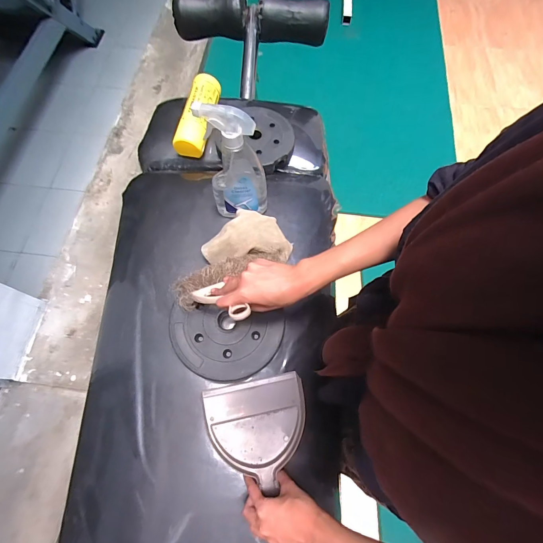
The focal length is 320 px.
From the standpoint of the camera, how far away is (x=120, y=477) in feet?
1.62

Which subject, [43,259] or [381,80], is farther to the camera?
[381,80]

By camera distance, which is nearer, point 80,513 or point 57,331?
point 80,513

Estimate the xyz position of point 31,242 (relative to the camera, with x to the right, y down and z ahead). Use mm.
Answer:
(-1107, -135, 1465)

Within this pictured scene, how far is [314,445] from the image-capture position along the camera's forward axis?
20.83 inches

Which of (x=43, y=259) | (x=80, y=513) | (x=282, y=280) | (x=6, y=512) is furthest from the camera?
(x=43, y=259)

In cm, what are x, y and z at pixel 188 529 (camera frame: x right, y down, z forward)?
(-12.3, 38.0, 46.7)

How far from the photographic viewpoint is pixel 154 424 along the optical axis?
50.8cm

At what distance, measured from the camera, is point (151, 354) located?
54.2 centimetres

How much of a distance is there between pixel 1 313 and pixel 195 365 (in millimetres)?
864

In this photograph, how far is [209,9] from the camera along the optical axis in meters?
0.89

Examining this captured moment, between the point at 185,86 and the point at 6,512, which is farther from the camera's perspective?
the point at 185,86

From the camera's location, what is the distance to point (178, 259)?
587 mm

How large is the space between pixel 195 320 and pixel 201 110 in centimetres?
31.3

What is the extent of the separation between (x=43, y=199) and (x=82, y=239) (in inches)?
18.97

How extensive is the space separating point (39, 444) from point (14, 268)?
80.9 centimetres

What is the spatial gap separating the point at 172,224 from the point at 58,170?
1516 millimetres

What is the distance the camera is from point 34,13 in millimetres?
1435

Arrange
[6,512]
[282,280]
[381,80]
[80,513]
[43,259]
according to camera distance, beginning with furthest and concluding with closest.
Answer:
[381,80], [43,259], [6,512], [80,513], [282,280]

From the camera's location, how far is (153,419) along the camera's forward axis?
0.51 m

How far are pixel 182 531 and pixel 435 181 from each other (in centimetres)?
58.6

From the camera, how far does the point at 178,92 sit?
1515mm

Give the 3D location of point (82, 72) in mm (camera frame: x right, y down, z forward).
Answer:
(-1014, -1066, 1701)
